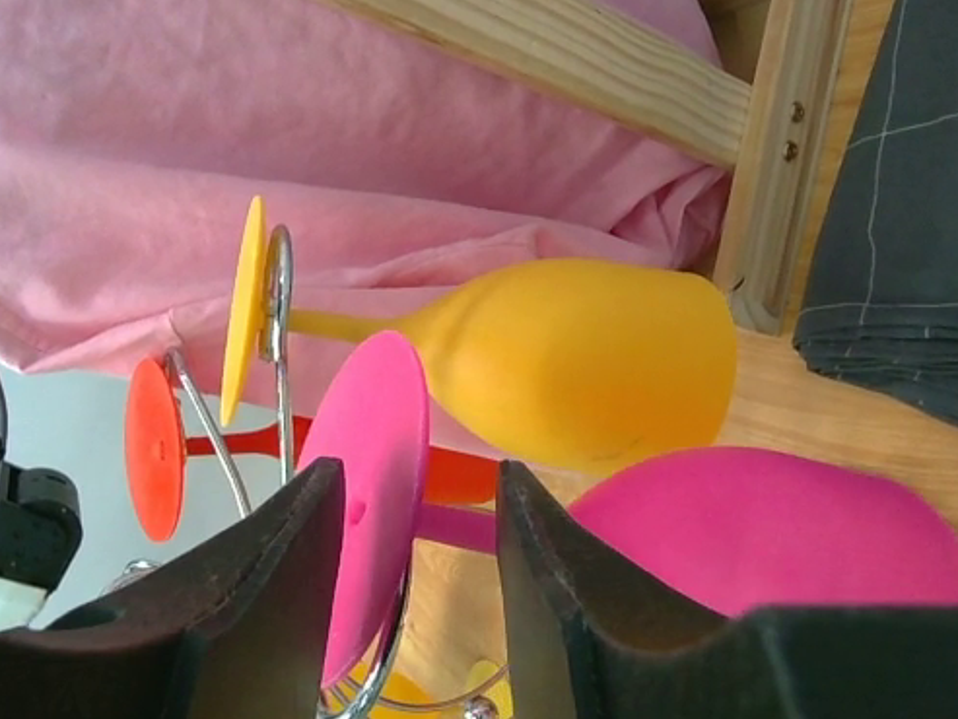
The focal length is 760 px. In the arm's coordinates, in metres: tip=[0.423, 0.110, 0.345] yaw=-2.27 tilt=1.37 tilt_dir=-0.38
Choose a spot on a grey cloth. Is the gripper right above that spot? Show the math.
Grey cloth: pixel (943, 292)
Spot straight below the gripper: (418, 478)
Gap right in the image: about -0.021 m (measured parallel to the ground, though from here the point appears right of the landing spot)
Gap up in the image: about 0.129 m
Image right, in the arm's axes = (cos(yaw), sin(yaw)) = (cos(-2.27), sin(-2.27)) = (-0.644, -0.765)
Image up, in the arm's axes = (-sin(yaw), cos(yaw)) = (0.765, -0.644)
Move = gap right * image right + gap up * image up = -0.021 * (-0.644, -0.765) + 0.129 * (0.765, -0.644) = (0.112, -0.067) m
New position = tip + move = (0.423, 0.110) + (0.112, -0.067) = (0.535, 0.043) m
Distance to move = sqrt(0.112^2 + (-0.067)^2) = 0.131 m
Lined up (within 0.02 m)? 0.131 >= 0.02, so no
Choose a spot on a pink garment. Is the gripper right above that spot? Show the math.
Pink garment: pixel (82, 102)
Spot straight below the gripper: (418, 478)
Gap right in the image: about -0.162 m
Gap up in the image: about 0.173 m
Image right, in the arm's axes = (cos(yaw), sin(yaw)) = (cos(-2.27), sin(-2.27)) = (-0.644, -0.765)
Image up, in the arm's axes = (-sin(yaw), cos(yaw)) = (0.765, -0.644)
Move = gap right * image right + gap up * image up = -0.162 * (-0.644, -0.765) + 0.173 * (0.765, -0.644) = (0.237, 0.013) m
New position = tip + move = (0.423, 0.110) + (0.237, 0.013) = (0.660, 0.123) m
Distance to move = sqrt(0.237^2 + 0.013^2) = 0.237 m
Lined up (within 0.02 m)? 0.237 >= 0.02, so no
